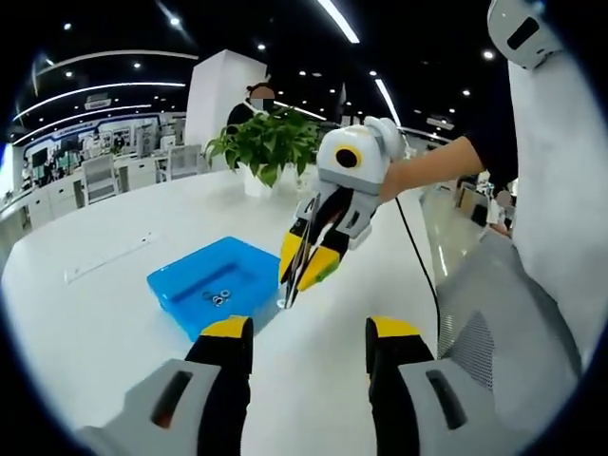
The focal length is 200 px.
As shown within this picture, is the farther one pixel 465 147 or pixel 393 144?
pixel 465 147

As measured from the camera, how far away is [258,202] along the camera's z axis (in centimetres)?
66.3

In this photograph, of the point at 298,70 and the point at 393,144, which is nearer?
the point at 393,144

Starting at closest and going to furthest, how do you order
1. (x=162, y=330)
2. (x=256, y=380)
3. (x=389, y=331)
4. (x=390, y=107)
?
(x=389, y=331), (x=256, y=380), (x=162, y=330), (x=390, y=107)

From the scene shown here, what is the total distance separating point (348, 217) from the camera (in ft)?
0.666

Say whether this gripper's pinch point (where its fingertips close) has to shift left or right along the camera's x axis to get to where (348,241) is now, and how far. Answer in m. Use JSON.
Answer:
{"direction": "right", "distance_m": 0.035}

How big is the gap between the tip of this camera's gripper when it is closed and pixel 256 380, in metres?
0.122

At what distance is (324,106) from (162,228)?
5.338 metres

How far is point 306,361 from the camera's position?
191mm

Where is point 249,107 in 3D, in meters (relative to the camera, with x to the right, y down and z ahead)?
(-0.432, -0.890, 1.236)

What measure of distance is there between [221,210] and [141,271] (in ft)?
1.095

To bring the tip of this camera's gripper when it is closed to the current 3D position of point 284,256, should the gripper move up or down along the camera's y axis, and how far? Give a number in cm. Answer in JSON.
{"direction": "up", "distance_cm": 3.2}

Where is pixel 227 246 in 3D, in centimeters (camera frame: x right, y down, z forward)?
(-13.7, 3.0, 32.1)

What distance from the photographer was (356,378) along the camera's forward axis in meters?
0.172

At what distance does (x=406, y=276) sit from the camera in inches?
14.29

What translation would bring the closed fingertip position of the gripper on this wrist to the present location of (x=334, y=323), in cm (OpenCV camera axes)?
(3.3, 6.9, 13.4)

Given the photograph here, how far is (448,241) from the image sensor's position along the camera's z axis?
276.4 centimetres

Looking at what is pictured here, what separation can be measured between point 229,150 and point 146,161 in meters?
2.145

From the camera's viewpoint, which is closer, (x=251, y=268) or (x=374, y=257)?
(x=251, y=268)

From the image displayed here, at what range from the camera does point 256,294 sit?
0.808ft

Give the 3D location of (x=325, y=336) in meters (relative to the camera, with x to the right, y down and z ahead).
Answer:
(0.022, 0.136, 0.228)

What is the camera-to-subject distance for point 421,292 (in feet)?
1.051

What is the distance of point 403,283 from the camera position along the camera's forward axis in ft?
1.122

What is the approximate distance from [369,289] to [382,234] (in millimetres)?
260

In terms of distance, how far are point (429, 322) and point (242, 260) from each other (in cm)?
32.5

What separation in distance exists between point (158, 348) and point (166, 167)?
8.651ft

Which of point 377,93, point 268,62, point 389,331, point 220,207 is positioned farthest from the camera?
point 377,93
